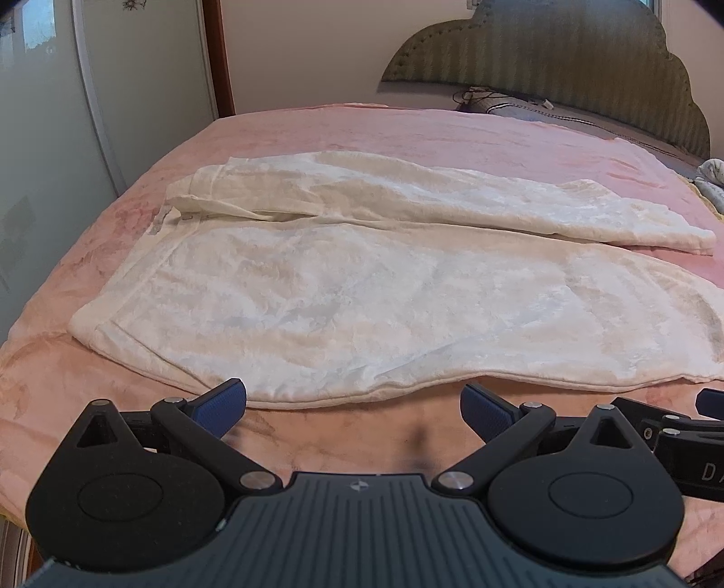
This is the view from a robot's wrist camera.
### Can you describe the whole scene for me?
A cream-coloured cloth is spread out with its far edge folded over, on a bed with a pinkish cover. A scalloped, greyish headboard stands at the back, and there are pale panels on the left. Black gripper parts with dark blue tips reach in from the bottom of the view.

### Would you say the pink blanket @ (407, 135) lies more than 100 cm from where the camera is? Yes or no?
No.

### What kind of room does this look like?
A bedroom

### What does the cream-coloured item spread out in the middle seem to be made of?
Fabric

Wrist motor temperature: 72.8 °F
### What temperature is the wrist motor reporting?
72.8 °F

